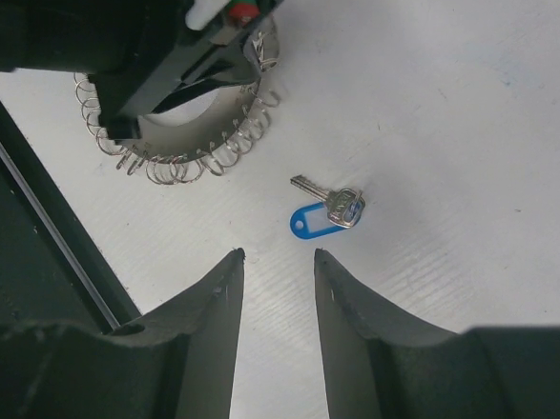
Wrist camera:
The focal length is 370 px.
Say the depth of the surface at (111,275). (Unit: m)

Depth: 0.297 m.

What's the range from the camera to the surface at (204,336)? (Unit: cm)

Estimated at 7.7 cm.

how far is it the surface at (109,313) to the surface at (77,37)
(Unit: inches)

Around 9.6 in, point to point.

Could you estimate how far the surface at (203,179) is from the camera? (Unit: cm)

The surface at (203,179) sits about 27.3 cm away.

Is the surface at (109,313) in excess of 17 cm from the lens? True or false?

true

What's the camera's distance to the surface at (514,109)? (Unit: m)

It's 0.224 m away.

